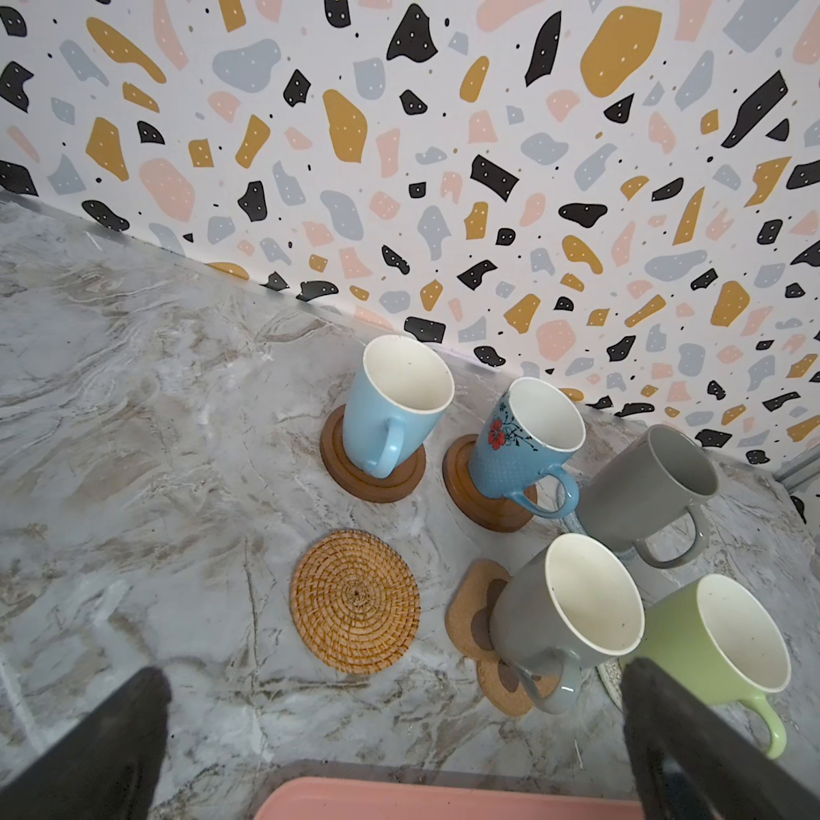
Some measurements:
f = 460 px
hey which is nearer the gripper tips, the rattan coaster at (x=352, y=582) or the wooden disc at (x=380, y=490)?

the rattan coaster

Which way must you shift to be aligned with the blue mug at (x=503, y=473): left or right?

right

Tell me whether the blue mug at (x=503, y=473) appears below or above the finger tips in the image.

above

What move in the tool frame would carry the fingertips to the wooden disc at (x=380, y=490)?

left: 0.5 in, down: 6.1 in and forward: 11.5 in

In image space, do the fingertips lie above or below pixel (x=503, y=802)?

above

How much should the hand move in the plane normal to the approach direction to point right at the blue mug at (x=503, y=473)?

right: 4.1 in and down: 5.7 in

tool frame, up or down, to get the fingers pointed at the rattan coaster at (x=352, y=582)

down

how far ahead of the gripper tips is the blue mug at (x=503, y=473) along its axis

12.0 in

